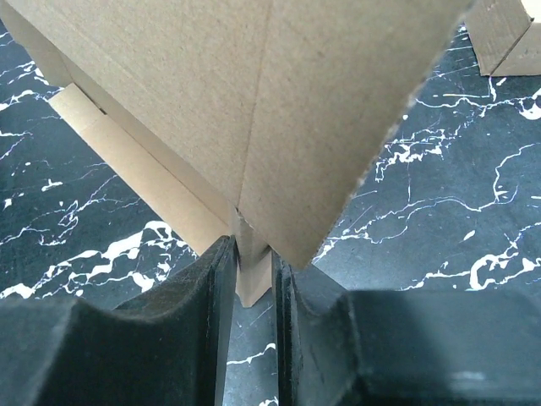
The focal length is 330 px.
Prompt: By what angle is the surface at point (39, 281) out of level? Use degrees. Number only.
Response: 0

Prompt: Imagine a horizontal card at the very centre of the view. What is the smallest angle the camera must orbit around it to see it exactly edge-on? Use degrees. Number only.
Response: 68

